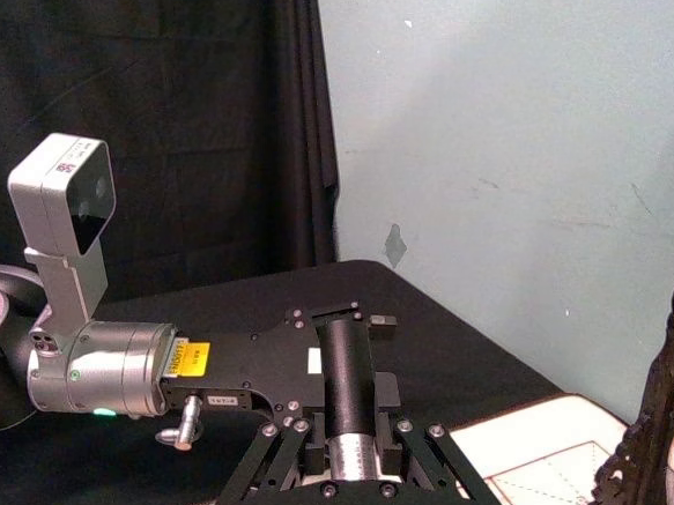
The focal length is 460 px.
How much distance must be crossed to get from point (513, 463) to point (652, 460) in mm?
122

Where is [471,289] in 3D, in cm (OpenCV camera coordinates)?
(16.8, 4.6, 57.4)

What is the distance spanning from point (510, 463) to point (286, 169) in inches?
26.19

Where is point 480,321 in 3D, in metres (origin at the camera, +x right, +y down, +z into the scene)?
(0.177, 0.086, 0.568)

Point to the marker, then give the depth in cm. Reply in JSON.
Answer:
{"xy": [349, 387], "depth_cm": 15.1}

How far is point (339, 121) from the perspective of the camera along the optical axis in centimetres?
84.0

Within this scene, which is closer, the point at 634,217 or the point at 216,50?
the point at 634,217

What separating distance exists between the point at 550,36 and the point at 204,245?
687mm

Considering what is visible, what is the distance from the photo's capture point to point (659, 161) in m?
0.34

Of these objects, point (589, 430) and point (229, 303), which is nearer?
point (589, 430)

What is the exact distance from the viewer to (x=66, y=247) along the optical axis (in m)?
0.20

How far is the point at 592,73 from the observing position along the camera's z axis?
1.235ft

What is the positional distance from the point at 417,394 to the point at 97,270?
12.81 inches

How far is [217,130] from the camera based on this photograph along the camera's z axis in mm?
843

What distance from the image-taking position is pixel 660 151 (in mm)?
340

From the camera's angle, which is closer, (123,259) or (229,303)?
(229,303)

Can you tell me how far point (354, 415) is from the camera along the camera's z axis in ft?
0.48

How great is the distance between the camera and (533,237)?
466 millimetres
